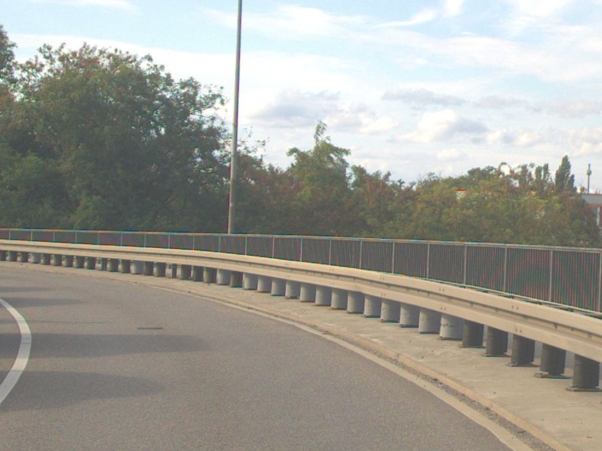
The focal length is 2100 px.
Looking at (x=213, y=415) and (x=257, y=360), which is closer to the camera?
(x=213, y=415)

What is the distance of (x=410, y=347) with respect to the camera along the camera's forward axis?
22.4m

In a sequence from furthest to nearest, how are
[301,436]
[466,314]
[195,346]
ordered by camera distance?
[195,346]
[466,314]
[301,436]

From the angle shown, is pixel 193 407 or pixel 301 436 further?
pixel 193 407

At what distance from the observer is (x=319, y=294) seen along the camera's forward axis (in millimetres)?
35075

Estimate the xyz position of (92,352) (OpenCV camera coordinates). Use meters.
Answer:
(-2.25, 1.36, 22.77)

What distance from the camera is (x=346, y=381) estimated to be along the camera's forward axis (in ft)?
62.5

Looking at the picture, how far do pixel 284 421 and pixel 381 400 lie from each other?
198cm

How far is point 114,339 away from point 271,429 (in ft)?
34.3

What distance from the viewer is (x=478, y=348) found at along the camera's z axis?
21.9 meters

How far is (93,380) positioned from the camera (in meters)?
19.2

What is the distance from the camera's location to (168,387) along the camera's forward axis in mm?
18304

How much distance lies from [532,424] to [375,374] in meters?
4.95

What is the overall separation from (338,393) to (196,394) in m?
1.20

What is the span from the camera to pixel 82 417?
15821 mm

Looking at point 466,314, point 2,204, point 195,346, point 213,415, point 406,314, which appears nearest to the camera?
point 213,415

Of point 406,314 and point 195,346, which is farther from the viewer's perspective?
point 406,314

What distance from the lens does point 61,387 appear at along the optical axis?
18.3 metres

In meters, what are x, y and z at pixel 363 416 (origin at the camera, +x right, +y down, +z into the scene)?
(0.47, 1.42, 15.75)

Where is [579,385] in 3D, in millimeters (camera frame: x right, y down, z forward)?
(2305, 1321, 17289)

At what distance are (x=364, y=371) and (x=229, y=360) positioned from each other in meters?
2.12

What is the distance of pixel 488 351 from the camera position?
70.2 feet

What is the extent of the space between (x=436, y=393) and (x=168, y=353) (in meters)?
5.56
